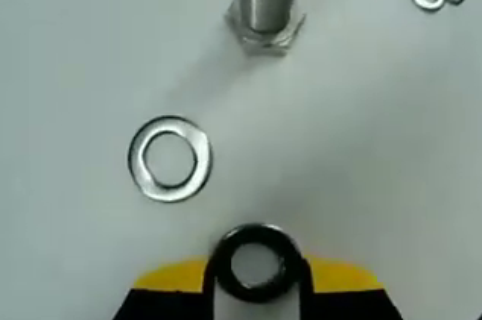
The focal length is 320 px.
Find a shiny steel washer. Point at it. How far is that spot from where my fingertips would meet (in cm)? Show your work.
Where the fingertips would meet: pixel (245, 242), depth ≈ 12.4 cm
Shiny steel washer: pixel (164, 126), depth ≈ 13.1 cm
Ahead = object depth − fingertip depth = 13.1 − 12.4 = 0.7 cm
Right of the fingertips ≈ -3.4 cm
Down from the fingertips ≈ -4.7 cm
Total distance = √(ahead² + right² + down²) = √(0.7² + (-3.4)² + (-4.7)²) = 5.8 cm
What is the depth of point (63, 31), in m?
0.14
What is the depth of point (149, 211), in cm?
12.7
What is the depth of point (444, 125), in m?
0.13
